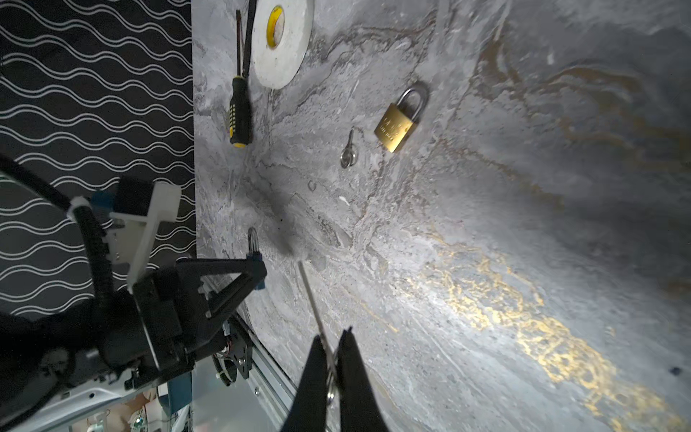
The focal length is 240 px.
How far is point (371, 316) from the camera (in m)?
0.214
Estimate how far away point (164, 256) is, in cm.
64.2
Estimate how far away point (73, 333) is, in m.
0.177
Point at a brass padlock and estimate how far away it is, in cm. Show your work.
Position in the image: (394, 125)
Edge pixels: (389, 105), (414, 124)
Span in the image = sqrt((414 - 389)^2 + (124 - 105)^2) = 31 px
Actual span ≈ 2.3 cm
Depth = focal length * actual span / span in the image = 240 * 2.3 / 31 = 17.8 cm
